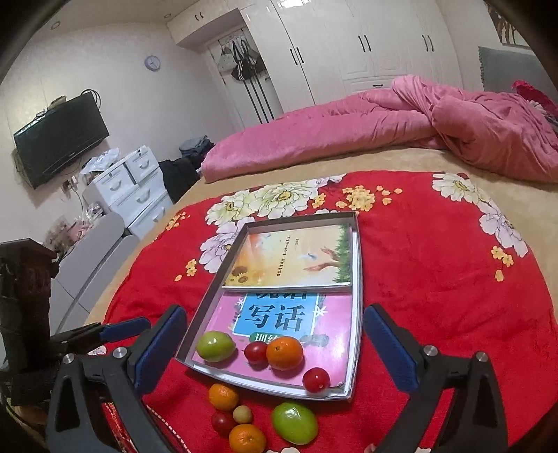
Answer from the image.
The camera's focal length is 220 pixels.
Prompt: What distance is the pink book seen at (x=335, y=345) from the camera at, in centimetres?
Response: 22.8 cm.

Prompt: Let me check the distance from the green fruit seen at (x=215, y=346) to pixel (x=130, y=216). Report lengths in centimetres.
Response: 139.2 cm.

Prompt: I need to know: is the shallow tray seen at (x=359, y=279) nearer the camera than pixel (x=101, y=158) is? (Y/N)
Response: Y.

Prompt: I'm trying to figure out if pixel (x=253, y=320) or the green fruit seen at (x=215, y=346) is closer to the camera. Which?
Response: The green fruit seen at (x=215, y=346).

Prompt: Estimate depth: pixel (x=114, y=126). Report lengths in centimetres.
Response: 129.8 cm.

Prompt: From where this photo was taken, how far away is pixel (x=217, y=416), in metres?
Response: 0.182 m.

